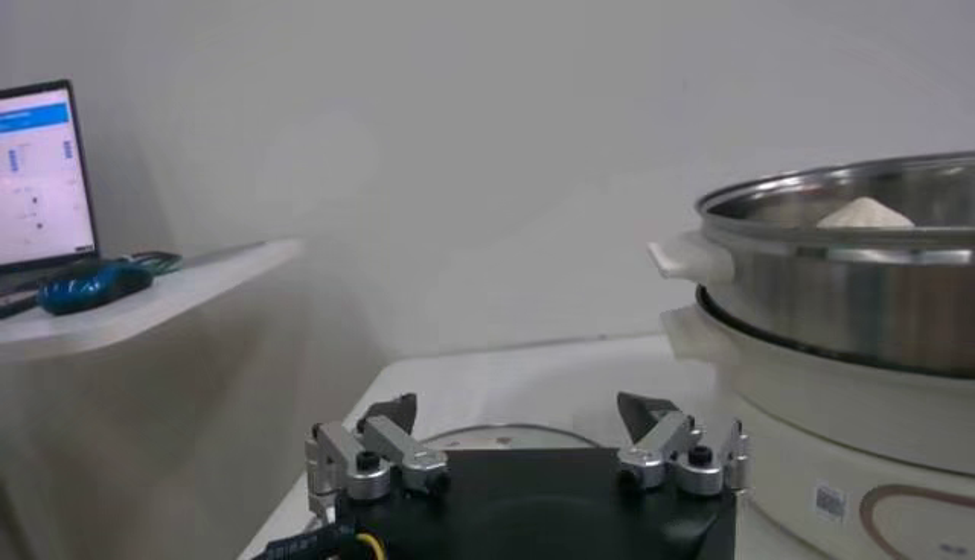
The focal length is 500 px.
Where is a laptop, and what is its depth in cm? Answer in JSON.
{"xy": [49, 238], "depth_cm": 67.9}
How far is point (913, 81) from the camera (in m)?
0.582
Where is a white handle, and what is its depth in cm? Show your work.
Position in the image: (689, 257)
Endpoints: (652, 258), (732, 258)
Apparent size = 732 − 652 = 80 px
Physical size ≈ 5.2 cm
Distance = focal length × physical size / apparent size = 500 × 5.2 / 80 = 32.5 cm
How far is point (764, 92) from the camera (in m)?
0.603
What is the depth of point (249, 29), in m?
0.660
